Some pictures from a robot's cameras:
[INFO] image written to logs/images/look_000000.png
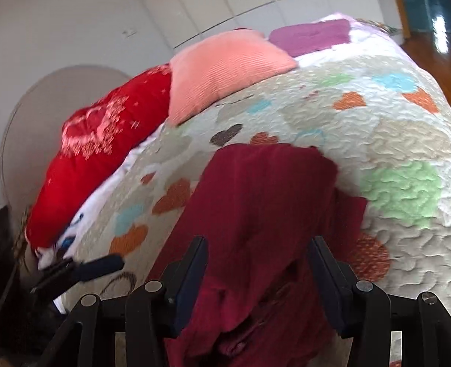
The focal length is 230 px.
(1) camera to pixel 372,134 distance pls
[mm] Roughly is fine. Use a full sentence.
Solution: From where the picture was taken, pixel 372,134 is about 277 mm away.
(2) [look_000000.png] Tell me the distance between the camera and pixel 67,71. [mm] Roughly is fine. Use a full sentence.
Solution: Measured from the camera, pixel 67,71 is 1224 mm away.
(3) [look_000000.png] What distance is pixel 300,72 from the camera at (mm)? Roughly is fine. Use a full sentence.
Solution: From where the picture was taken, pixel 300,72 is about 557 mm away.
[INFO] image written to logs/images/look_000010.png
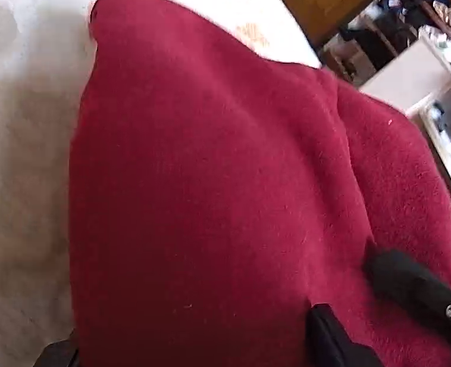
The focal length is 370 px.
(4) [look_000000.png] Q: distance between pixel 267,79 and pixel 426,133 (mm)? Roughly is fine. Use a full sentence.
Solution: The direct distance between pixel 267,79 and pixel 426,133 works out to 476 mm.
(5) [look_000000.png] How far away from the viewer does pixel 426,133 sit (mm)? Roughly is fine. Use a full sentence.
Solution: The range from the camera to pixel 426,133 is 226 mm.
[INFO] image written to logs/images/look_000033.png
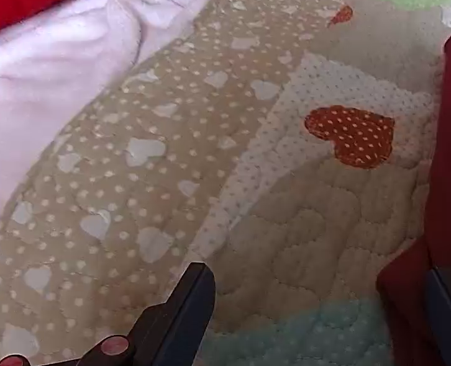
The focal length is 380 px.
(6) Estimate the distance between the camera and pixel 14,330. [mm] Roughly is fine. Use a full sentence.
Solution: The camera sees pixel 14,330 at a depth of 116 mm.
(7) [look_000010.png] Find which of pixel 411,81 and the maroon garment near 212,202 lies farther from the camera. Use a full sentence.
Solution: Of pixel 411,81 and the maroon garment near 212,202, the one farther from the camera is pixel 411,81.
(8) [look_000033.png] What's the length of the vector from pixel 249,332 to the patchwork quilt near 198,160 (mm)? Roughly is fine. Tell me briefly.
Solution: Straight-line distance, pixel 249,332 to the patchwork quilt near 198,160: 73 mm.
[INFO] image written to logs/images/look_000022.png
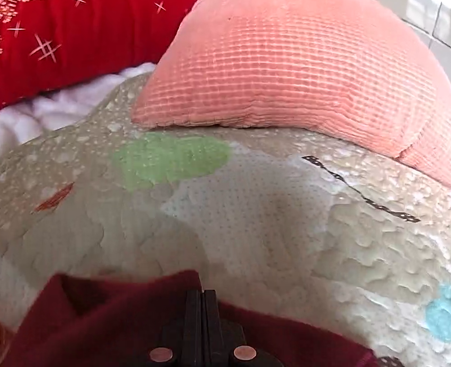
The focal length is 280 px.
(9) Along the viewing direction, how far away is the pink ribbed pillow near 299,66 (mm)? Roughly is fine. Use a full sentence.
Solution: In camera coordinates, the pink ribbed pillow near 299,66 has a depth of 218 mm.
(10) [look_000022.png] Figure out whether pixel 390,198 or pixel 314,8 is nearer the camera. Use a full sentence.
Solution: Pixel 314,8 and pixel 390,198 differ in depth, and the closer of them is pixel 390,198.
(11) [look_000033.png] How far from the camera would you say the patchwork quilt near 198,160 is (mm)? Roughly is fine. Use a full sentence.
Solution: Relative to the camera, the patchwork quilt near 198,160 sits at a depth of 158 mm.
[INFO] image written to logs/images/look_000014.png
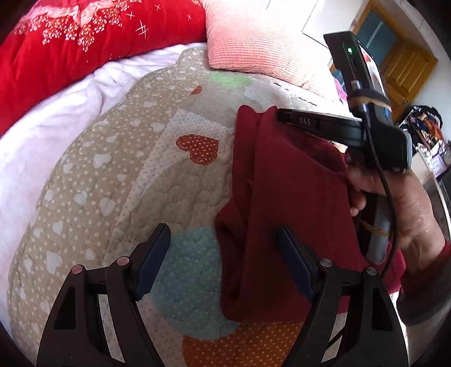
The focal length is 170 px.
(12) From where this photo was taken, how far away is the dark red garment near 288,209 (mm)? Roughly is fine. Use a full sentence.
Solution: The dark red garment near 288,209 lies at roughly 122 mm from the camera.
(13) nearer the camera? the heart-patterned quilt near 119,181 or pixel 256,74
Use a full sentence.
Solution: Looking at the heart-patterned quilt near 119,181 and pixel 256,74, the camera sits closer to the heart-patterned quilt near 119,181.
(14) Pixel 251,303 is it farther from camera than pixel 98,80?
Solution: no
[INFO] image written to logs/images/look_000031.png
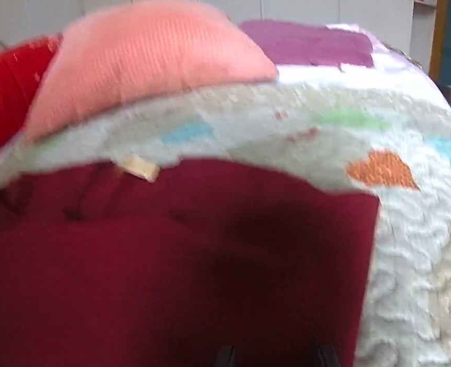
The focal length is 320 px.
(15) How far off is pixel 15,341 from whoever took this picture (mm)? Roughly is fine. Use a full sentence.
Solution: In camera coordinates, pixel 15,341 has a depth of 146 mm.
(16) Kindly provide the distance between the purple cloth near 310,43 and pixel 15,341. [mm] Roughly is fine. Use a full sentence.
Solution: Measured point to point, the purple cloth near 310,43 and pixel 15,341 are 705 mm apart.
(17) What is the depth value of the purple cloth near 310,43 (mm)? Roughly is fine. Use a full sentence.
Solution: The distance between the lens and the purple cloth near 310,43 is 651 mm.
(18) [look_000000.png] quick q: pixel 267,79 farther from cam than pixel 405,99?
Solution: yes
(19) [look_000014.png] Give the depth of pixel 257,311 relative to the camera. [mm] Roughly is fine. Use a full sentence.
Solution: Pixel 257,311 has a depth from the camera of 87 mm.
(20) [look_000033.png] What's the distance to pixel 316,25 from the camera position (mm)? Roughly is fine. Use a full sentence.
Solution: Measured from the camera, pixel 316,25 is 220 mm away.
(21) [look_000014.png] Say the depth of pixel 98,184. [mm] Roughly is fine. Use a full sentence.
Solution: Pixel 98,184 sits 111 mm from the camera.
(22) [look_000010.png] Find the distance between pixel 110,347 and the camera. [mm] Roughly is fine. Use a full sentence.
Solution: The z-distance from the camera to pixel 110,347 is 86 mm.
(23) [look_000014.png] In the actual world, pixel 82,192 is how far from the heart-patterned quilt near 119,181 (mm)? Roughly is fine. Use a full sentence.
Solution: Pixel 82,192 and the heart-patterned quilt near 119,181 sit about 33 mm from each other.
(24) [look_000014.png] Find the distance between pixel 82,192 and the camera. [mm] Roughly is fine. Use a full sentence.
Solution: The image puts pixel 82,192 at a depth of 103 mm.
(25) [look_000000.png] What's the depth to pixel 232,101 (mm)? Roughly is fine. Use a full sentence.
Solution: By my estimate, pixel 232,101 is 599 mm from the camera.
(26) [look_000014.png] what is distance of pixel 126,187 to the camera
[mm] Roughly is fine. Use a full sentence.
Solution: The depth of pixel 126,187 is 119 mm.
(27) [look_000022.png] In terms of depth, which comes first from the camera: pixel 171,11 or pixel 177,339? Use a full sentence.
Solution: Of the two, pixel 171,11 and pixel 177,339, the one nearest the camera is pixel 177,339.
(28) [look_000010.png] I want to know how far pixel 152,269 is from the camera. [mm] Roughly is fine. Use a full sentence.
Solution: Pixel 152,269 sits 96 mm from the camera.
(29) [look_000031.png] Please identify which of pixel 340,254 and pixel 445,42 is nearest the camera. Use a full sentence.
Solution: Comparing pixel 340,254 and pixel 445,42, the smaller distance from the camera belongs to pixel 340,254.
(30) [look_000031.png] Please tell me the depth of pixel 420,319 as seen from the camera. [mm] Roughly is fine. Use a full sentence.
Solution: Relative to the camera, pixel 420,319 sits at a depth of 139 mm.
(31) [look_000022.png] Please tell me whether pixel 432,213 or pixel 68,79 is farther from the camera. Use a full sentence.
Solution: Comparing pixel 68,79 and pixel 432,213, the more distant object is pixel 68,79.
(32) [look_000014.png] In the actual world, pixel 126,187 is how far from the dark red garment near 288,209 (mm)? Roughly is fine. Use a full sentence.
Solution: The 3D distance between pixel 126,187 and the dark red garment near 288,209 comes to 124 mm.
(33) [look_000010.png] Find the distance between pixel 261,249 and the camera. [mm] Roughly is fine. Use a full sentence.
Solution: Relative to the camera, pixel 261,249 sits at a depth of 109 mm.
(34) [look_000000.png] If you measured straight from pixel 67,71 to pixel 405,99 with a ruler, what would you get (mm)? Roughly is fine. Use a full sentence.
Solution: The real-world distance between pixel 67,71 and pixel 405,99 is approximately 1829 mm.
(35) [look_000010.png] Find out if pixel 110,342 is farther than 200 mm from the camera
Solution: no
